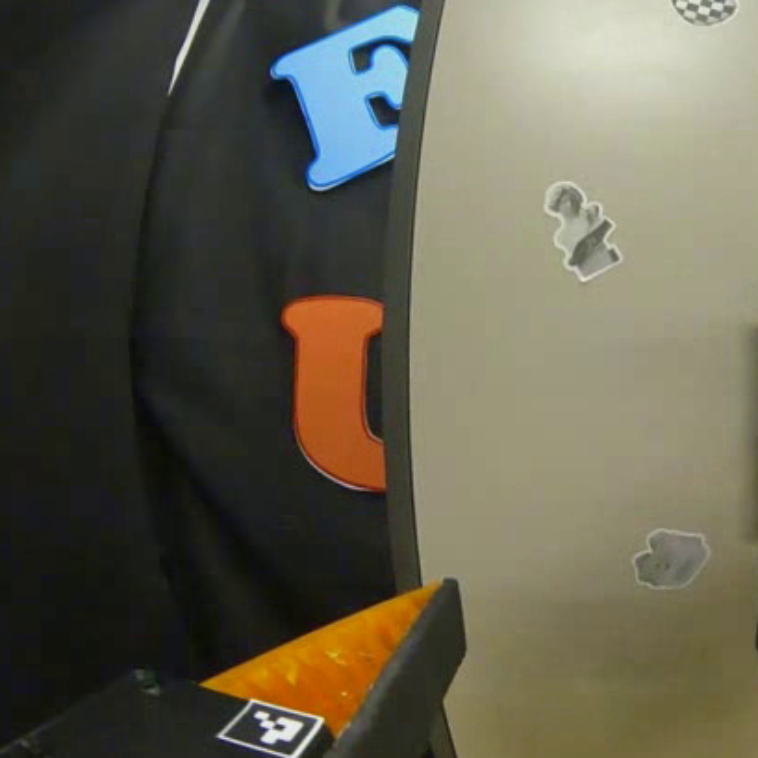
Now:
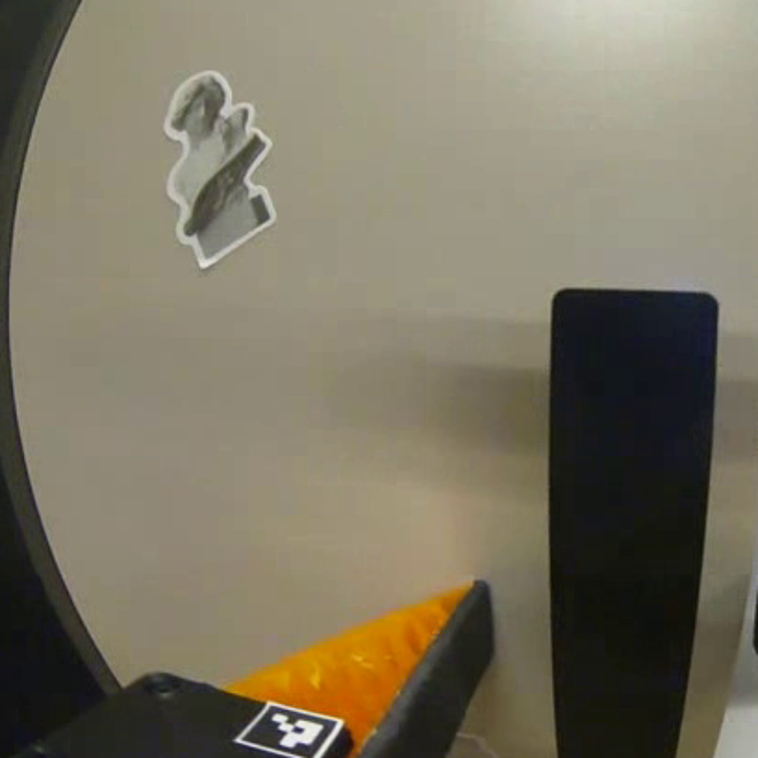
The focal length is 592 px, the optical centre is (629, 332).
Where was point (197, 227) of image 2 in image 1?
[577, 261]
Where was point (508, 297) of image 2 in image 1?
[743, 303]
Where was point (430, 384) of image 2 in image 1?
[702, 331]
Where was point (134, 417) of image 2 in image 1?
[527, 358]
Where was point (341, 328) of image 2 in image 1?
[662, 309]
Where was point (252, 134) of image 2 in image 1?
[604, 219]
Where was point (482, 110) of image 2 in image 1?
[716, 219]
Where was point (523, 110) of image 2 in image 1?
[732, 219]
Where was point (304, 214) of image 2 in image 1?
[640, 259]
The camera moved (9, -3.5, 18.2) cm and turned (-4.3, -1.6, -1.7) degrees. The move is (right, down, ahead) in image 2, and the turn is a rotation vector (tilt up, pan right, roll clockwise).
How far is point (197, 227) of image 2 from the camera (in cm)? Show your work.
In image 1: (577, 261)
Lens distortion: too large to triangulate
Depth by eye ~ 11.6 cm
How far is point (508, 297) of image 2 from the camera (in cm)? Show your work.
In image 1: (743, 303)
Lens distortion: small
Corrected for the turn = (743, 303) rotated by (4.3, 1.6, 1.7) degrees = (763, 262)
Disparity in x = 763 - 508 = 255 px
Pixels from centre = 763 - 629 = 134 px
Depth = (focal length * move right - pixels from centre * move ahead) / disparity = (592 * 9 - 134 * 18.2) / 255 = (5328 - 2438.8) / 255 = 2889.2 / 255 = 11.3 cm
